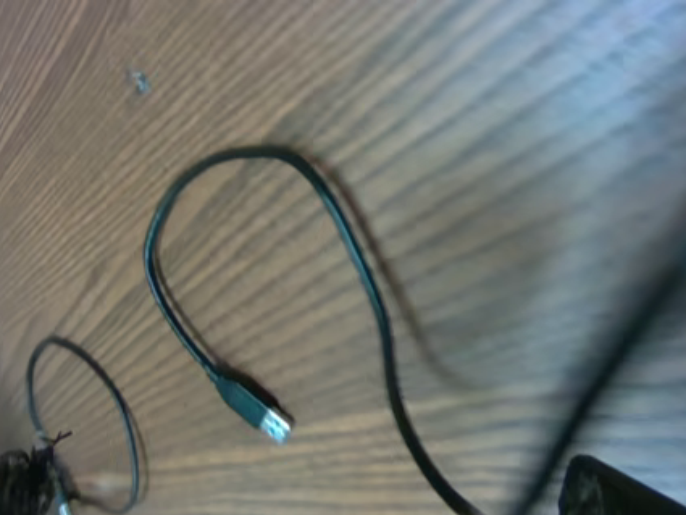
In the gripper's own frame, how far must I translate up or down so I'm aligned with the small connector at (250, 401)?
0.081 metres down.

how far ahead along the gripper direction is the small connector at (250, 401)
0.132 metres.

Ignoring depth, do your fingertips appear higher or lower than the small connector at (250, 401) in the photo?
Lower.

